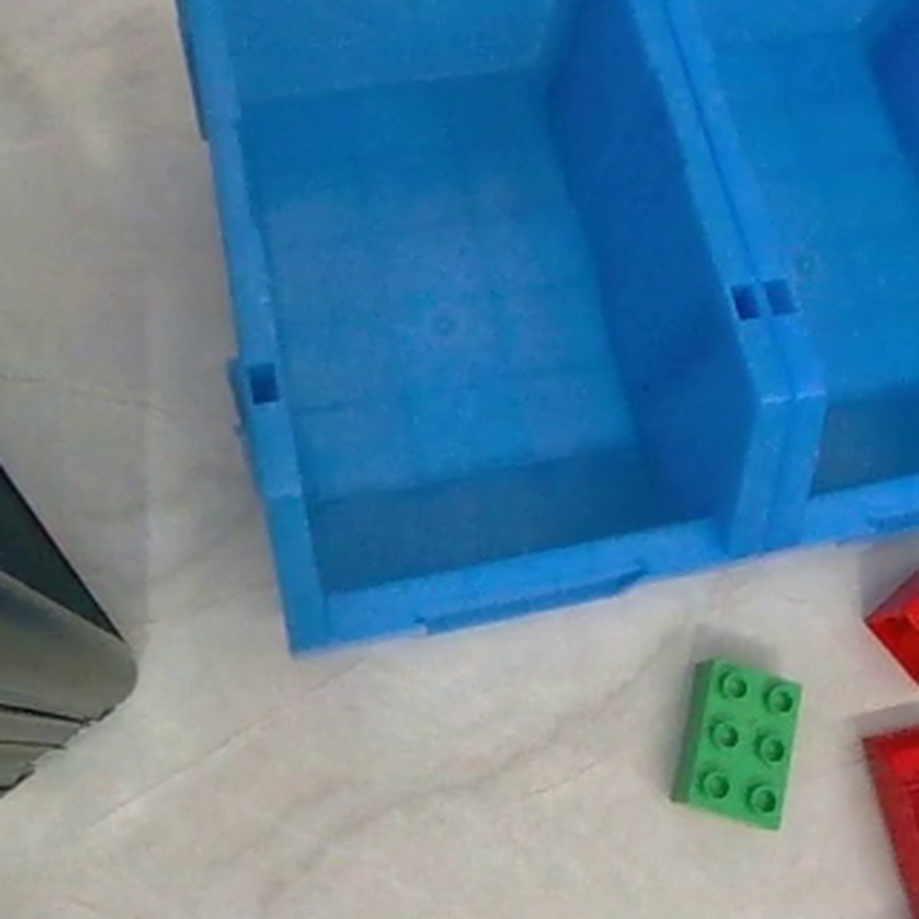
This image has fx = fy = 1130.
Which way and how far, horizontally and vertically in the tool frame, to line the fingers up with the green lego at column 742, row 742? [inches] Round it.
right: 4 inches / down: 9 inches
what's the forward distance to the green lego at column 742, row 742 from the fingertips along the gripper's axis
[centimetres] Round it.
20 centimetres
